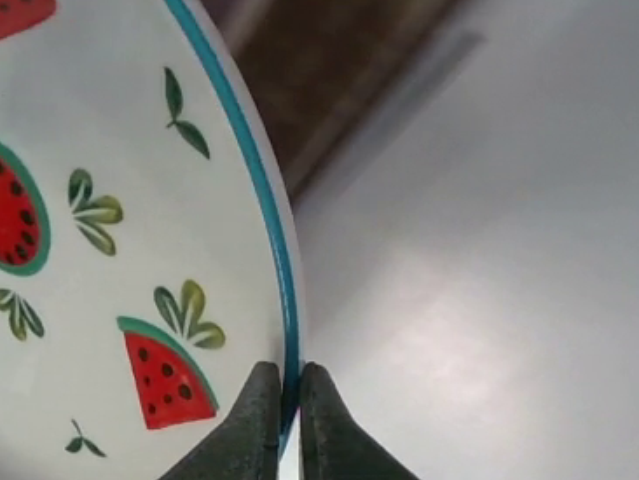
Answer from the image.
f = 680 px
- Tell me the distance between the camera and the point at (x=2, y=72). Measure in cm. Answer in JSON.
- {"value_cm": 16}
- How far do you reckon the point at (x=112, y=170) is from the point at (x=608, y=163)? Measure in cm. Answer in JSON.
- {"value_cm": 11}
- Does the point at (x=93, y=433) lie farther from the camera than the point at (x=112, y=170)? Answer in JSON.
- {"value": true}
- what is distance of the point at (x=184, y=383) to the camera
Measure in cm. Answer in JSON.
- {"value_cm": 18}
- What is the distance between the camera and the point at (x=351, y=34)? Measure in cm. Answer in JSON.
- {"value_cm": 15}
